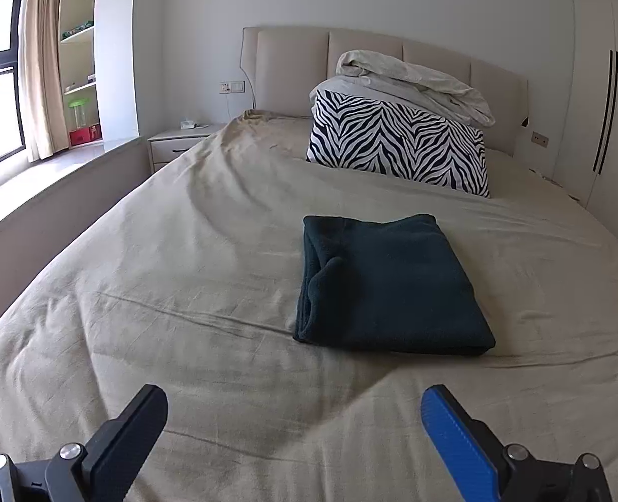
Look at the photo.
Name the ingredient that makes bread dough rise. yeast
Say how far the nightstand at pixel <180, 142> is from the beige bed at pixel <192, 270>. Approximately 151.3 cm.
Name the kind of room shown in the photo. a bedroom
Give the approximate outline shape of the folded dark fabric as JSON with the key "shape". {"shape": "rectangle"}
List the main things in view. bed, folded dark teal fabric, zebra-print pillow, bedding, nightstand, curtain, gripper fingers
